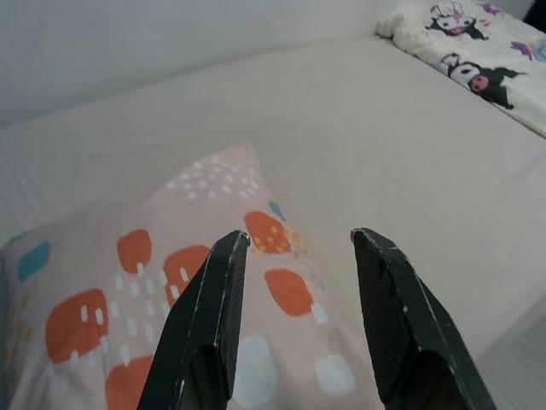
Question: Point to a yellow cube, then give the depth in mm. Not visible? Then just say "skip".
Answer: skip

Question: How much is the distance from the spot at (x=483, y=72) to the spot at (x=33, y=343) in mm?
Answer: 1090 mm

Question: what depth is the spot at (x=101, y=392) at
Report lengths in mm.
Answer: 280 mm

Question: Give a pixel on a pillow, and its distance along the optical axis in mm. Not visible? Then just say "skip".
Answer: (x=129, y=273), 350 mm

